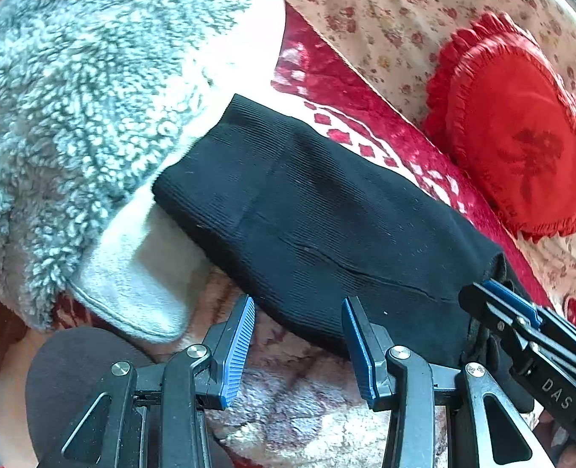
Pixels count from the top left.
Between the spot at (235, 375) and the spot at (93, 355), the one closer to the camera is the spot at (235, 375).
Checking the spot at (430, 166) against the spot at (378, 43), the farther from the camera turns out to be the spot at (378, 43).
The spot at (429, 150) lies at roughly 30.1 centimetres from the camera.
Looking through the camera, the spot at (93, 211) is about 12.3 centimetres away.
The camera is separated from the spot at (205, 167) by 13.9 centimetres.
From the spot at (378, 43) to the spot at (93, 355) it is 55.7 centimetres.
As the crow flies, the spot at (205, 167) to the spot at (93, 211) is 7.5 centimetres.
